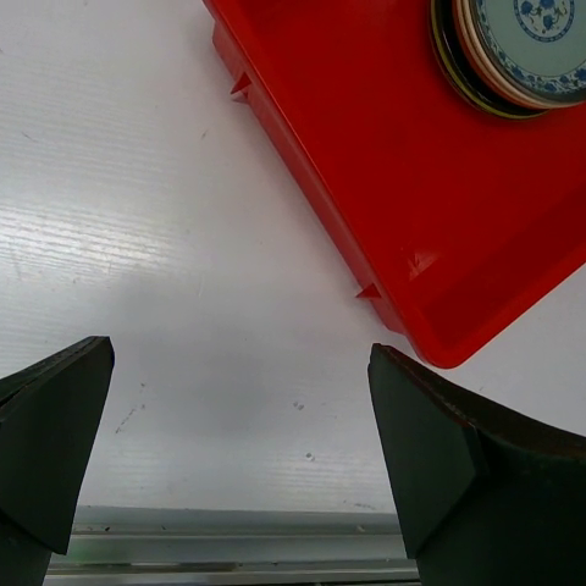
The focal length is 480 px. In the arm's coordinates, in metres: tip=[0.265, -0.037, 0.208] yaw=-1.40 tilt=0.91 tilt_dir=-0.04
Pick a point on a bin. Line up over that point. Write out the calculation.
Bin: at (379, 171)
Spot straight below the gripper: (176, 321)
Offset right in the image ≈ 0.153 m
Offset up in the image ≈ 0.116 m
Image right, in the arm's axes = (cos(yaw), sin(yaw)) = (cos(-1.40), sin(-1.40)) = (0.170, -0.985)
Image up, in the arm's axes = (-sin(yaw), cos(yaw)) = (0.985, 0.170)
Move = offset right × image right + offset up × image up = 0.153 × (0.170, -0.985) + 0.116 × (0.985, 0.170) = (0.140, -0.131) m
Goal = tip + move = (0.265, -0.037) + (0.140, -0.131) = (0.405, -0.168) m
Distance to move = √(0.140² + (-0.131)²) = 0.192 m
Lined up before moving (within 0.02 m)? 0.192 ≥ 0.02, so no
